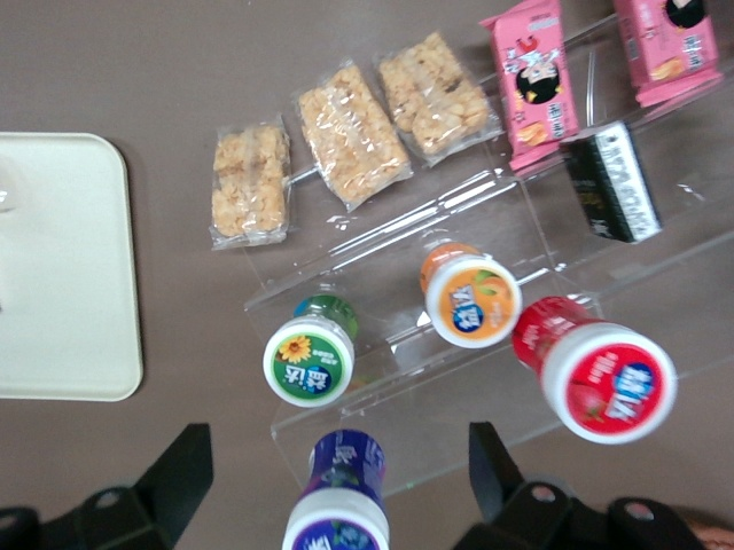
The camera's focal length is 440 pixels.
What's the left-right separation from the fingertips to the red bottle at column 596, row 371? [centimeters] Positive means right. +11.2
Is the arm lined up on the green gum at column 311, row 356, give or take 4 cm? yes
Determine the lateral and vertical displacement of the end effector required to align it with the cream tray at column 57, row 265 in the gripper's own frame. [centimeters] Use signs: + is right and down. -30.7, -2.7
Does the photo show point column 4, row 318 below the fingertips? no
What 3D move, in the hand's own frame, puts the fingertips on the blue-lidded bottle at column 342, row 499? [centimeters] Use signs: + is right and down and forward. -0.6, +7.1, +6.4
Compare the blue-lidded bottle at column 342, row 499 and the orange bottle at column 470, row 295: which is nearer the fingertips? blue-lidded bottle
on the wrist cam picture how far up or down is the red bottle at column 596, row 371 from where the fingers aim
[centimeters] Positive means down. -0.4
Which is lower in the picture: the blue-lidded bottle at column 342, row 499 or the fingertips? the blue-lidded bottle at column 342, row 499
